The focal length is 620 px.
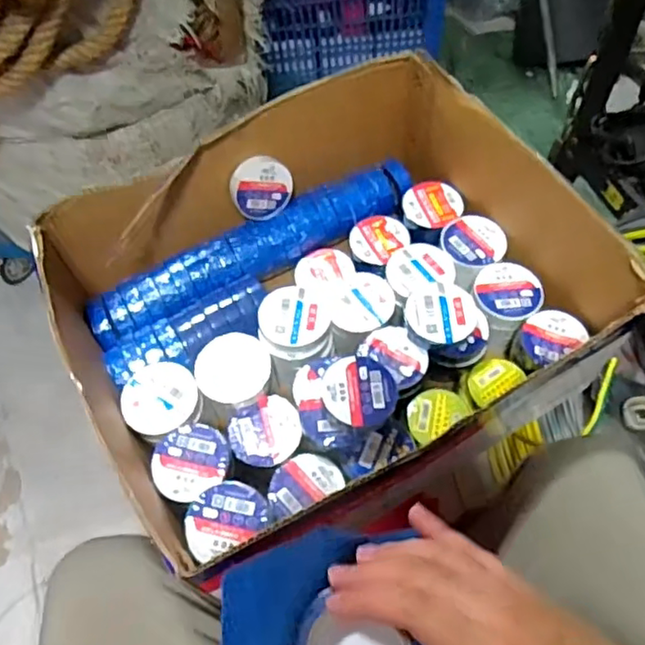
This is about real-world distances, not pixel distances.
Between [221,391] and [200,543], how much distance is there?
0.14 meters

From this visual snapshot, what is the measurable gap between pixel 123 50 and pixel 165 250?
30.2 centimetres

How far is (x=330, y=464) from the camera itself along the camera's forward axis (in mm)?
548

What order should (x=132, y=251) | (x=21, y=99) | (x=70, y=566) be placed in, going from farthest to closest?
(x=21, y=99)
(x=132, y=251)
(x=70, y=566)

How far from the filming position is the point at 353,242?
684 mm

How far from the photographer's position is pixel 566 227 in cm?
56.4

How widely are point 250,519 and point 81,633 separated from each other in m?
0.16

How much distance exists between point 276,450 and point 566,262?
0.32 meters

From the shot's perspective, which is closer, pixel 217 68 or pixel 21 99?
pixel 21 99

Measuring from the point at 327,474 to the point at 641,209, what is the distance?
54.3 centimetres

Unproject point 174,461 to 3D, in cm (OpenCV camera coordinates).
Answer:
(-12.7, 11.9, 53.3)

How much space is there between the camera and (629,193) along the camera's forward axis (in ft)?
2.63

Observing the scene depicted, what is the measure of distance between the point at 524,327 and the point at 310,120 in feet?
1.00

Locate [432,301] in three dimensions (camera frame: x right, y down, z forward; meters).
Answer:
(0.105, -0.020, 0.596)

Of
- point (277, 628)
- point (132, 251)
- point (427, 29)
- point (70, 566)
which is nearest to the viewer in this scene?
point (277, 628)

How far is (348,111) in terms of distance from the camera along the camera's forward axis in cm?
66.7

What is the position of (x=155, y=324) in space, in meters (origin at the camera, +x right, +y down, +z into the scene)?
(-0.173, 0.002, 0.643)

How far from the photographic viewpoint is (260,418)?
56.7cm

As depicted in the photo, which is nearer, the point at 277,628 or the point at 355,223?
the point at 277,628

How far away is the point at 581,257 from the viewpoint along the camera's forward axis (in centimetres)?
56.3

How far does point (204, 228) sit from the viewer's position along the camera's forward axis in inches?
27.48

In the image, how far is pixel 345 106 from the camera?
0.66 meters

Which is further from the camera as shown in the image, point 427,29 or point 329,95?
point 427,29
